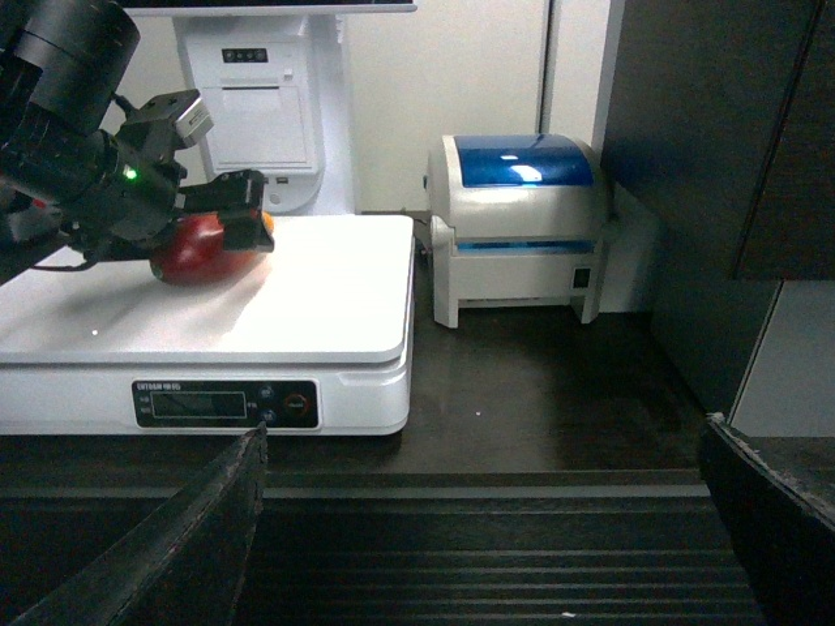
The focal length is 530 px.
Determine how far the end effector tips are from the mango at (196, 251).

The gap is 36.9 centimeters.

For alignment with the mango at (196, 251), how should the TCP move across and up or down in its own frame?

You'd move 19.5 centimeters to the left and 8.6 centimeters down.

